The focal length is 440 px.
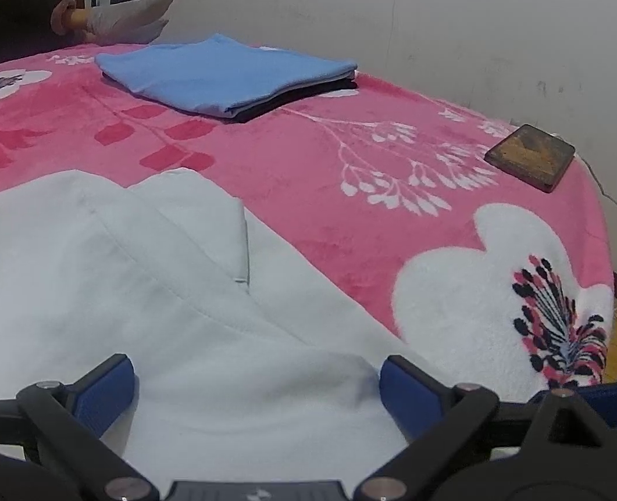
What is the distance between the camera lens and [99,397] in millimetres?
106

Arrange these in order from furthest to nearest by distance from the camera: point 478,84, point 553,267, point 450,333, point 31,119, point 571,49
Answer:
point 478,84 > point 571,49 > point 31,119 > point 553,267 > point 450,333

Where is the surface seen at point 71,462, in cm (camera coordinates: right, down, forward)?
(-4.0, 3.6, 6.0)

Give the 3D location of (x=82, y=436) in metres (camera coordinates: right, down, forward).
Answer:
(-0.041, 0.035, 0.068)

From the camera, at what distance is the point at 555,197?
36.0 centimetres

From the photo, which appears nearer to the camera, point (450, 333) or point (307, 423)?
point (307, 423)

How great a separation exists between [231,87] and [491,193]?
293mm

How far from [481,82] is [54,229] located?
4.041ft

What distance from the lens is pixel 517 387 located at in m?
0.171

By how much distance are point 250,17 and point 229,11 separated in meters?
0.105

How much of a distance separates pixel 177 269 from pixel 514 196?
28.2cm

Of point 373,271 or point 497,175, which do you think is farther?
point 497,175

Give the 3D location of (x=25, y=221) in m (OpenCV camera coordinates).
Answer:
(-0.134, -0.015, 0.176)

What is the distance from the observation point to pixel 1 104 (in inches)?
17.59

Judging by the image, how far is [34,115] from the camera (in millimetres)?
418

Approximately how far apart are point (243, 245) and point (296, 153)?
0.170m

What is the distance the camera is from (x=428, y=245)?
0.253 m

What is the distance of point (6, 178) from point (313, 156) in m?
0.260

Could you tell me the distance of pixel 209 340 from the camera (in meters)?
0.151

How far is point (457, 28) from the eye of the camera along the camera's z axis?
3.553 ft

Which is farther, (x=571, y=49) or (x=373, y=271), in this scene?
(x=571, y=49)

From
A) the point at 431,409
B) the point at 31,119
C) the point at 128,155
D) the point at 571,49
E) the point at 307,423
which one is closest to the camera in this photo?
the point at 431,409

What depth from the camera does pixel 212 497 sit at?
2.18 inches
